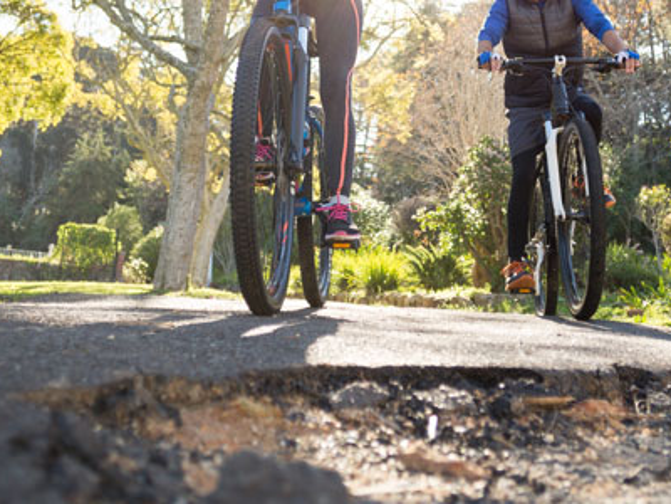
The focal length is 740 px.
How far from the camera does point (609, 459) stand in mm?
1330

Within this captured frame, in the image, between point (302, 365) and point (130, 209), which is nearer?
point (302, 365)

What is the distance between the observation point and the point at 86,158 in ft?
121

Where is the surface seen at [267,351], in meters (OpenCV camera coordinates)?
(-0.16, 0.24, 1.81)

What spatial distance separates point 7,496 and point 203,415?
1.82 ft

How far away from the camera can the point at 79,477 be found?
0.89m

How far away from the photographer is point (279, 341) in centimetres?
202

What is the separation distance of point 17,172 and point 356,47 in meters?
43.0

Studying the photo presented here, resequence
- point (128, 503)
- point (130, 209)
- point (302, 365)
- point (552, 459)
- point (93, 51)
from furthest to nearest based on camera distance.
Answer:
1. point (130, 209)
2. point (93, 51)
3. point (302, 365)
4. point (552, 459)
5. point (128, 503)

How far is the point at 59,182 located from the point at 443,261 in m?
31.5

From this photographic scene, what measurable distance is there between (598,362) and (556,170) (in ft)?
6.31

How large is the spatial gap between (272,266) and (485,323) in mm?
985

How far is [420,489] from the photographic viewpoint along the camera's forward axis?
1.13 metres

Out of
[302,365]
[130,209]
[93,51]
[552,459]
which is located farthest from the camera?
[130,209]

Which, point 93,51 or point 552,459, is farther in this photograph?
point 93,51

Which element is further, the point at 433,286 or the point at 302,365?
the point at 433,286

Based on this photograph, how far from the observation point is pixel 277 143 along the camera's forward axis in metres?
3.19

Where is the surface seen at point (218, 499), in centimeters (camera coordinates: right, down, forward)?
(-13, 27, 83)

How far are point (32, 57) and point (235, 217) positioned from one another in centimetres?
980

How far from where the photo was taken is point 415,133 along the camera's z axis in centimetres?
2080

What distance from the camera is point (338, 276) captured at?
36.8ft

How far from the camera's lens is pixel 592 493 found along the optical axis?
45.9 inches

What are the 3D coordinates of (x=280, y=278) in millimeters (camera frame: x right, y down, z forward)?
(-240, 117, 3383)
